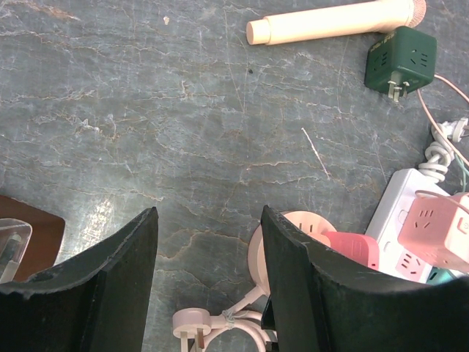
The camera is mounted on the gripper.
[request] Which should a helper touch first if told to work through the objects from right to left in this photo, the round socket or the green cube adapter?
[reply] the green cube adapter
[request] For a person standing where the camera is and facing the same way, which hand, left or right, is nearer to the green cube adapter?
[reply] right
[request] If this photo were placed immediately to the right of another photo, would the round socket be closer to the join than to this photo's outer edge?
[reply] no
